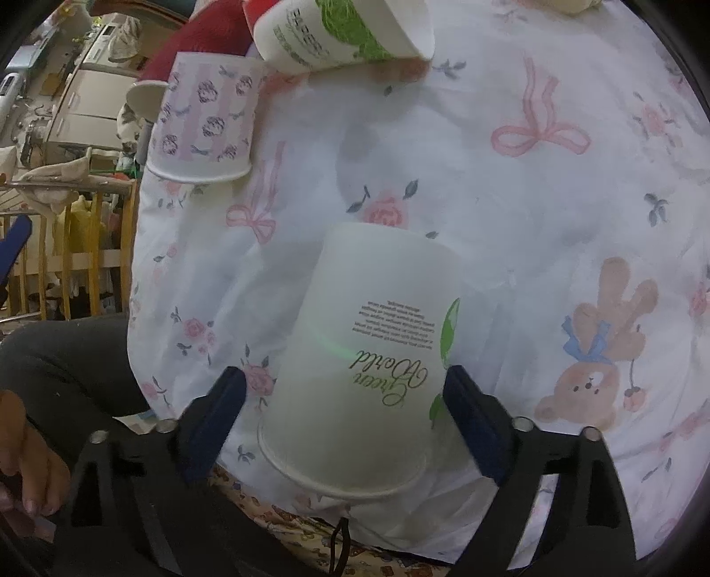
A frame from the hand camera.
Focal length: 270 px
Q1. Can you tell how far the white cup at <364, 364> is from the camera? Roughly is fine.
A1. 8 centimeters

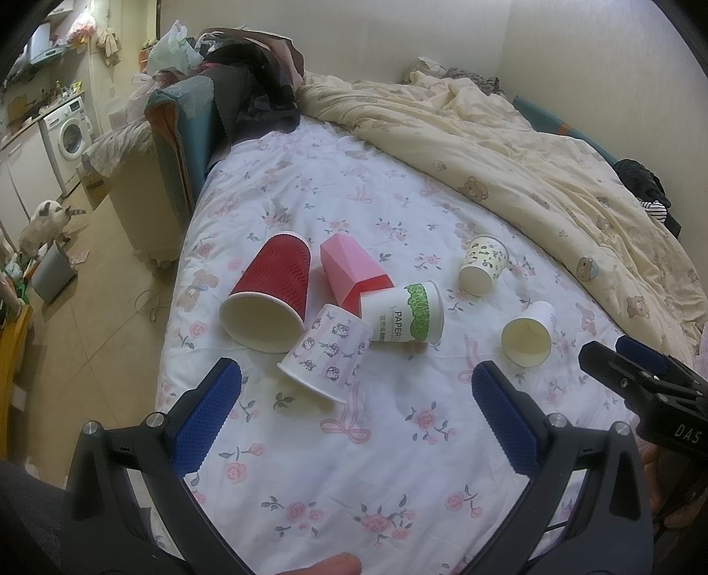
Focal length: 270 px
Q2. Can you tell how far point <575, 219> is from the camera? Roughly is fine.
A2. 49 centimeters

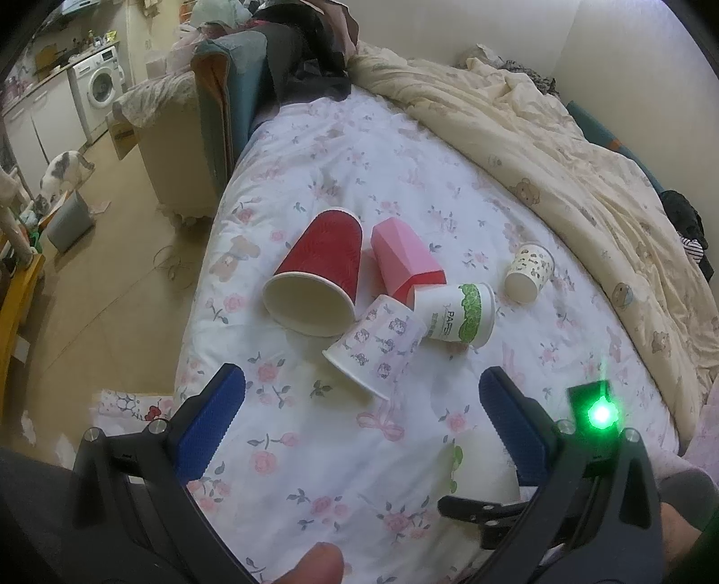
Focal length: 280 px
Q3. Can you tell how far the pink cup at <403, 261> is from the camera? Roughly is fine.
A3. 28 centimeters

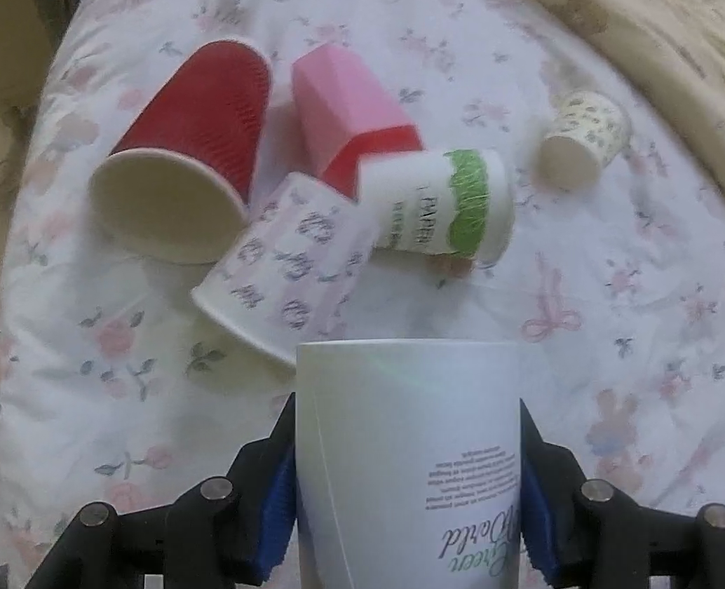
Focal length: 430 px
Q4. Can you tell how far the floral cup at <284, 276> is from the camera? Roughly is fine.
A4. 17 centimeters

